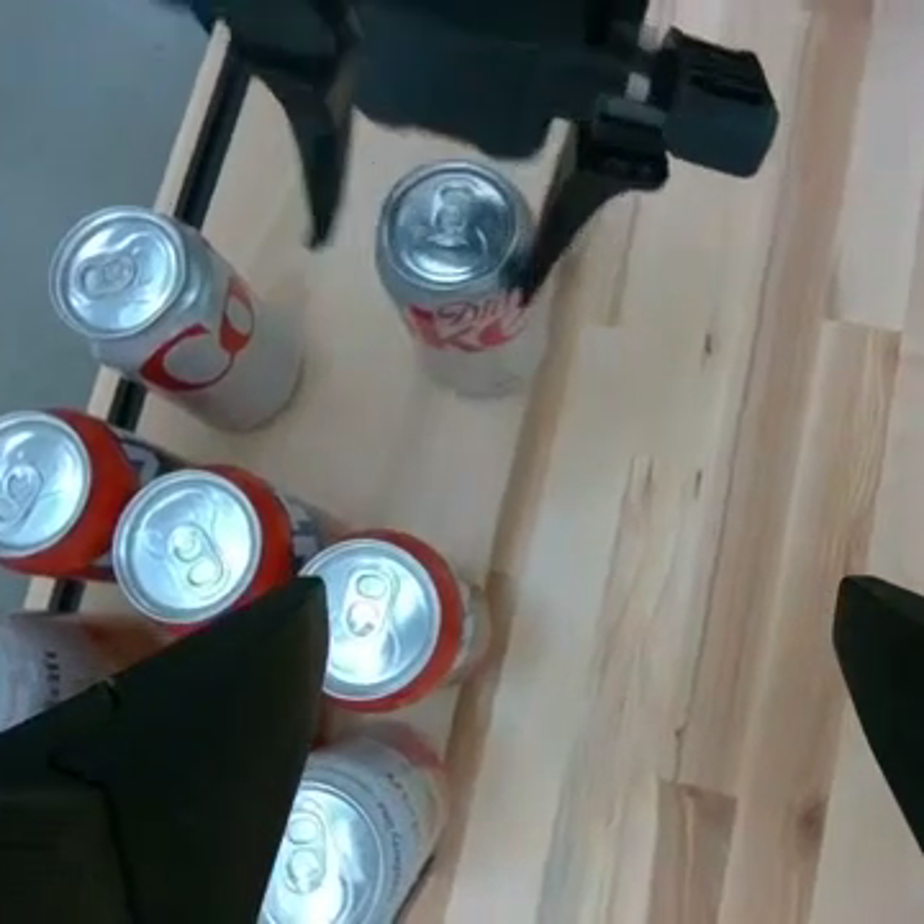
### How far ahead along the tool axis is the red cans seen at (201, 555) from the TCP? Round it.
17 cm

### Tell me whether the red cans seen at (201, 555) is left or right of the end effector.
left

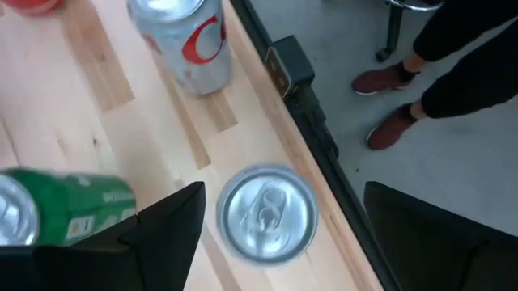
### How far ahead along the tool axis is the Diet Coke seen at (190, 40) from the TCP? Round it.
11 cm

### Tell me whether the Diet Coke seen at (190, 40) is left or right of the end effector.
left

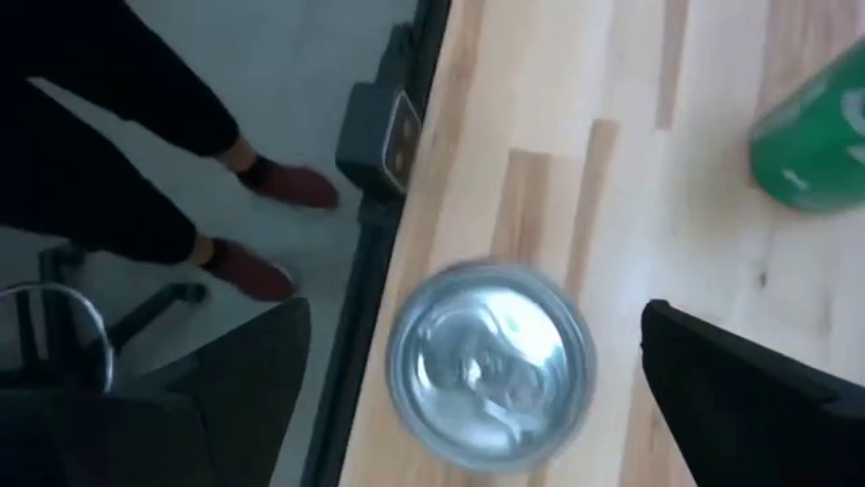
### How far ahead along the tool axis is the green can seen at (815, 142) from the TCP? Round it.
11 cm

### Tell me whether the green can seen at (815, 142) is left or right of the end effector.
right

